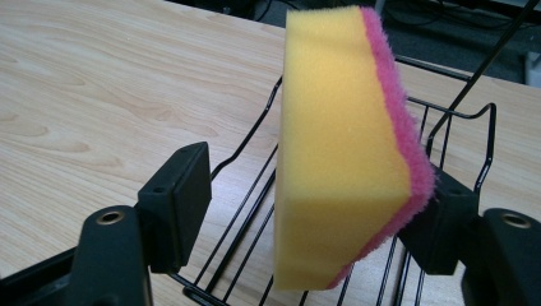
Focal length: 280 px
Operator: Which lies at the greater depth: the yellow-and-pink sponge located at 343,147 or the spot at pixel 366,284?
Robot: spot at pixel 366,284
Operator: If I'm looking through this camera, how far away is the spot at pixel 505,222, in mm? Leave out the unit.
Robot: 64
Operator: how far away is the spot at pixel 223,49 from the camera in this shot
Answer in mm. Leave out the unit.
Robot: 319
